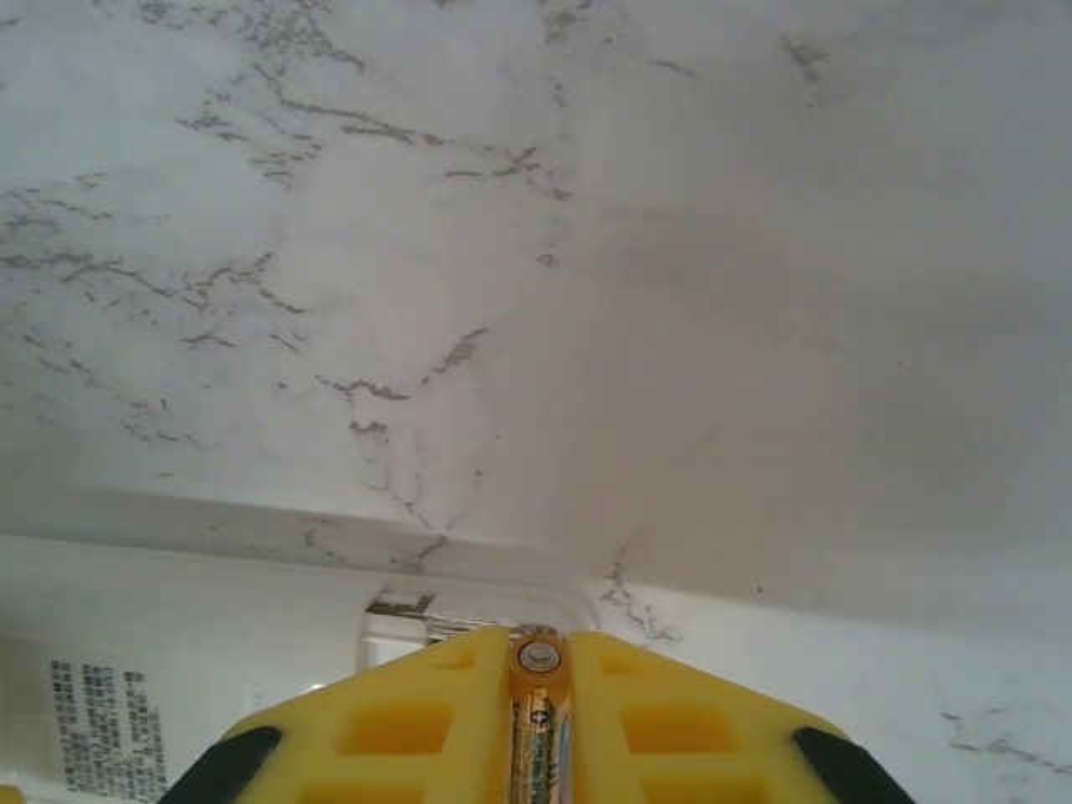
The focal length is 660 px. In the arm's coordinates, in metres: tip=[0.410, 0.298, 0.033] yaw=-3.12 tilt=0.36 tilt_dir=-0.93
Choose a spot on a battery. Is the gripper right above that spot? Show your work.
Battery: pixel (540, 724)
Spot straight below the gripper: (558, 618)
Offset right in the image ≈ 0.000 m
Offset up in the image ≈ -0.008 m
Image right, in the arm's axes = (cos(yaw), sin(yaw)) = (cos(-3.12), sin(-3.12)) = (-1.000, -0.022)
Image up, in the arm's axes = (-sin(yaw), cos(yaw)) = (0.022, -1.000)
Move = offset right * image right + offset up * image up = 0.000 * (-1.000, -0.022) + (-0.008) * (0.022, -1.000) = (0.000, 0.008) m
Goal = tip + move = (0.410, 0.298) + (0.000, 0.008) = (0.410, 0.306) m
Length of the move = sqrt(0.000^2 + 0.008^2) = 0.008 m
Lined up (within 0.02 m)? 0.008 < 0.02, so yes
